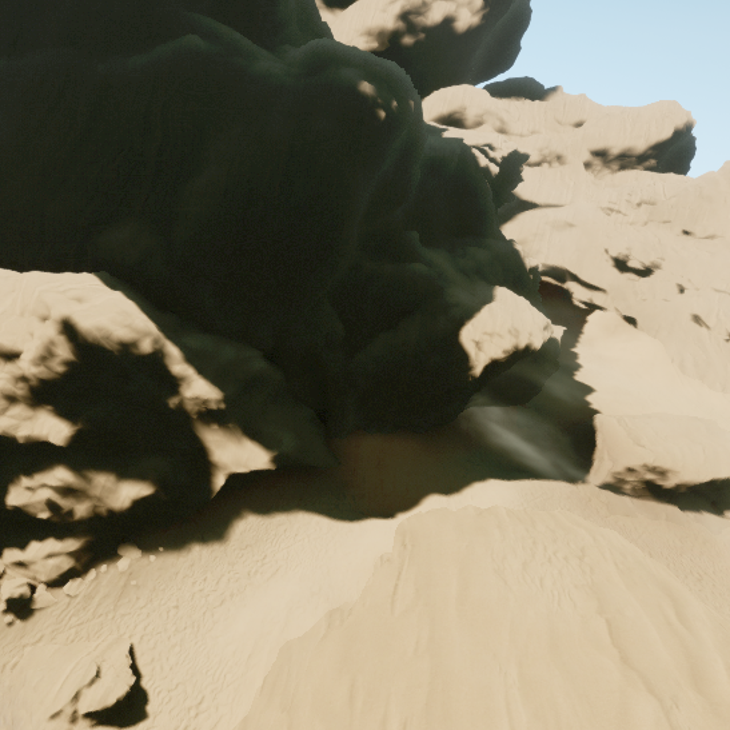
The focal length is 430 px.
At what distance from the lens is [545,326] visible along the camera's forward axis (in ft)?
114

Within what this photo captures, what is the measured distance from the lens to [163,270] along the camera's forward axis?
29.6 metres

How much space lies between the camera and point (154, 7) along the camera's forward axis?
31.4m

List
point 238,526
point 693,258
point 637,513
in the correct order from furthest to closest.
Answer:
1. point 693,258
2. point 637,513
3. point 238,526

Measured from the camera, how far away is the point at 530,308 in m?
35.4

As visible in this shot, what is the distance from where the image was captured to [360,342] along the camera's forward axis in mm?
36540

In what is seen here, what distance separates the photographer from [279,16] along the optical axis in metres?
38.8

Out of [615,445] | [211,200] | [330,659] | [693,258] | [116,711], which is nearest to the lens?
[330,659]

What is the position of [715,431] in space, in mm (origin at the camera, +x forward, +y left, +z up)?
(34234, -26686, -5066)

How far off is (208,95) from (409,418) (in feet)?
93.4

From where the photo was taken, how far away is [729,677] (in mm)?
10717

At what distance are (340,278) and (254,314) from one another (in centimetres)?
944

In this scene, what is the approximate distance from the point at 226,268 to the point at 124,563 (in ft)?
65.7

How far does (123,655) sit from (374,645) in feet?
39.4

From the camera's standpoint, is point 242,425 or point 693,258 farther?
point 693,258

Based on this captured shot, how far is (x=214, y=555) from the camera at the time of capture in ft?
77.4

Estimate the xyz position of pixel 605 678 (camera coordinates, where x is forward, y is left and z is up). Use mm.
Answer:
(10840, -5811, -7637)

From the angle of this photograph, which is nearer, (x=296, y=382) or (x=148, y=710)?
(x=148, y=710)

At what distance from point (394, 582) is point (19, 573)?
1763 cm

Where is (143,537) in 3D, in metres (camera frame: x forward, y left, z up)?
(22.65, 12.08, -9.32)

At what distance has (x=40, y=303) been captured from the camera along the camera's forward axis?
2085cm

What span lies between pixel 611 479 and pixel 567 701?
2736 centimetres

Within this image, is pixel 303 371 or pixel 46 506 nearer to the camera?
pixel 46 506
